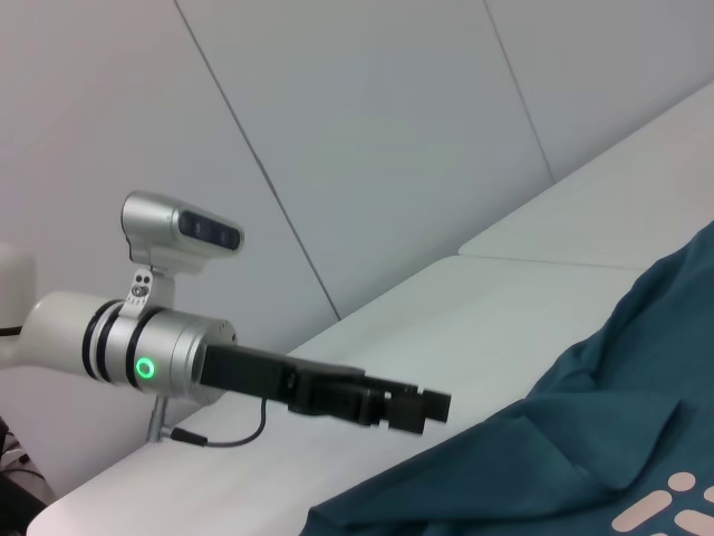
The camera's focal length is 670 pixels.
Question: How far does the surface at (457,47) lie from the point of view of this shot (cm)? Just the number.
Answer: 91.8

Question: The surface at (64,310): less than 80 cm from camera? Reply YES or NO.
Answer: YES

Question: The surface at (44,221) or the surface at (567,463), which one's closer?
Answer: surface at (567,463)

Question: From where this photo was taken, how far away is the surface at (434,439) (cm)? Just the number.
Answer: 51.6

